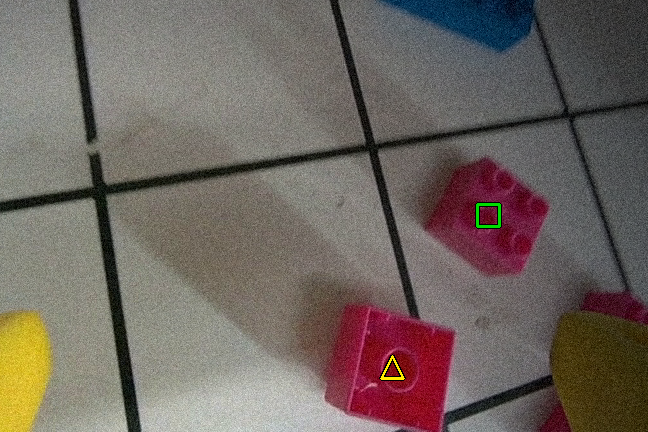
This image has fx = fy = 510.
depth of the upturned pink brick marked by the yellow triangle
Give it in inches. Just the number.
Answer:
6.2
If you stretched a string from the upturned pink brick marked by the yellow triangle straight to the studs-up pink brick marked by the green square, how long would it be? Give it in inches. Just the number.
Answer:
2.5
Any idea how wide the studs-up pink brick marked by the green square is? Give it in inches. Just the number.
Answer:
1.5
